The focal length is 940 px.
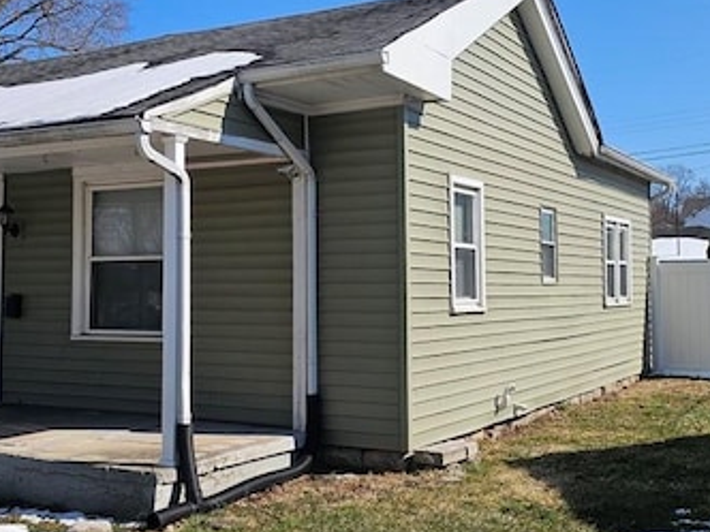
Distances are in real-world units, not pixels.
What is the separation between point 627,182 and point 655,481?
8.66 meters

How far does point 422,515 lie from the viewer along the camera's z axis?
6392mm

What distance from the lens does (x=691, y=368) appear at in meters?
15.9

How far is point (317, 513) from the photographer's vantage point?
6.45 metres

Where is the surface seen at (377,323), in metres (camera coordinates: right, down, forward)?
(0.18, 0.47, 7.80)

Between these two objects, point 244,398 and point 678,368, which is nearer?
point 244,398

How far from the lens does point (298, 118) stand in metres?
7.98

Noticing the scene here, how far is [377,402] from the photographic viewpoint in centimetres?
782

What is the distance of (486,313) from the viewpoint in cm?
935

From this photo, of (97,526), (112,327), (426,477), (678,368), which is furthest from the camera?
(678,368)

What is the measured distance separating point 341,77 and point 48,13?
2240 cm

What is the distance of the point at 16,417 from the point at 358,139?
4116 millimetres

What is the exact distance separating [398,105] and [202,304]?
2547mm

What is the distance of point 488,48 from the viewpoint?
968 cm

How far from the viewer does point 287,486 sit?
7.33 metres

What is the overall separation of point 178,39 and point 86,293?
3432 millimetres

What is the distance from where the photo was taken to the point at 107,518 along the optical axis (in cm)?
639

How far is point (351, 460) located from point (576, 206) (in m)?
6.08

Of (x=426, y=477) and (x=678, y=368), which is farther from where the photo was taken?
(x=678, y=368)

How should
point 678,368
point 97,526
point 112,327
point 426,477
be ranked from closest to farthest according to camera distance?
point 97,526 < point 426,477 < point 112,327 < point 678,368

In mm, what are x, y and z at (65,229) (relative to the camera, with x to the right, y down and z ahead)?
(-2896, -366, 9310)

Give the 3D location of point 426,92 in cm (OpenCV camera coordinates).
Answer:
(59, -143, 770)

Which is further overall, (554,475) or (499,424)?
(499,424)
